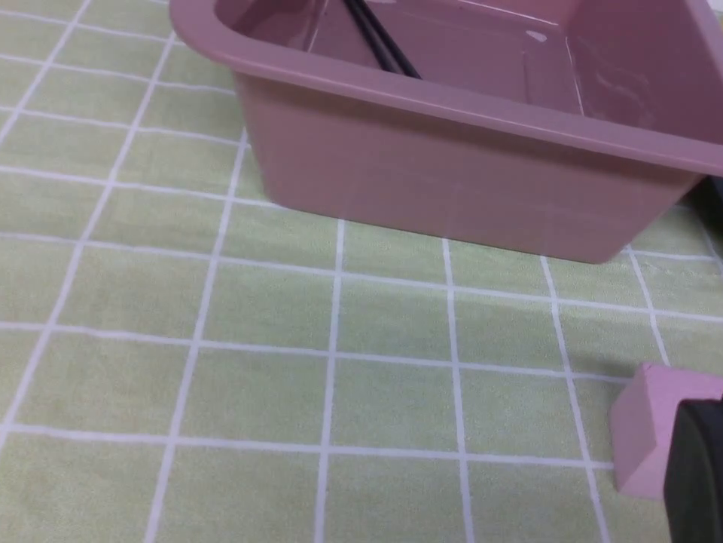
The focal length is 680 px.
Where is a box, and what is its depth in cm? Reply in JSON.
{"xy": [458, 174], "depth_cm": 26.5}
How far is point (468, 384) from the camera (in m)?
0.258
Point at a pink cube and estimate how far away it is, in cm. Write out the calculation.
Location: (650, 433)
Opposite edges: (616, 484), (686, 369)
Span in the image = √((686 − 616)² + (484 − 369)²) = 135 px
Real span ≈ 4.8 cm
Depth = focal length × real span / span in the image = 680 × 4.8 / 135 = 24.2 cm
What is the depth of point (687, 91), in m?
0.314
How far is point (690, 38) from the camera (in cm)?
32.5
